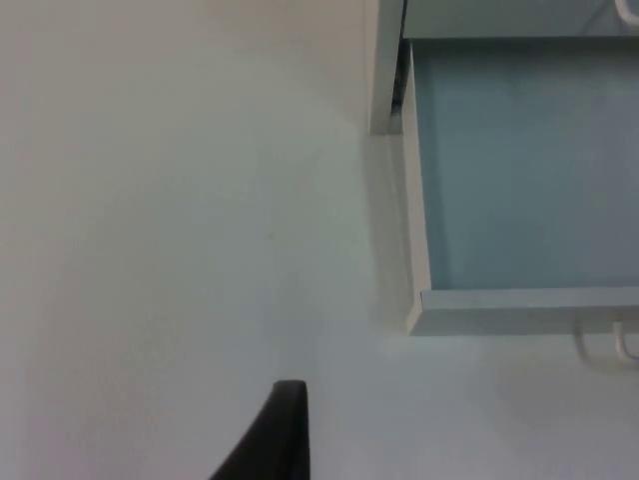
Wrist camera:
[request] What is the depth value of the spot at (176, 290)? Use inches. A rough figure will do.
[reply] 17 inches from the camera.
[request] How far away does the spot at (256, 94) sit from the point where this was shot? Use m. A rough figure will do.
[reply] Somewhere near 0.52 meters.
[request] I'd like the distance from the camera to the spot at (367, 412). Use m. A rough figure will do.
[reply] That's 0.39 meters.
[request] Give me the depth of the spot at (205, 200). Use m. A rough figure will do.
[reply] Estimated at 0.47 meters.
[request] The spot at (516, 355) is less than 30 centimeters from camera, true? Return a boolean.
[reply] False
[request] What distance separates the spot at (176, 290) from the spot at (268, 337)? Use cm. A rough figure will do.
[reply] About 8 centimeters apart.
